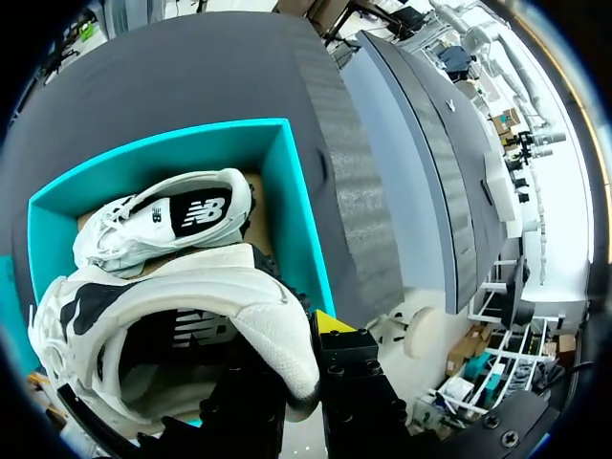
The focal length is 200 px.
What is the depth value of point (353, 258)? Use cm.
37.0
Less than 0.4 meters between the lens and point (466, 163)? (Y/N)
N
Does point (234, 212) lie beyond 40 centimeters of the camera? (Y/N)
N
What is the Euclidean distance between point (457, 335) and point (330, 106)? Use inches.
119.3
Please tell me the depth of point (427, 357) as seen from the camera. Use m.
1.623
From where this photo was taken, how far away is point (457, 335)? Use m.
1.904
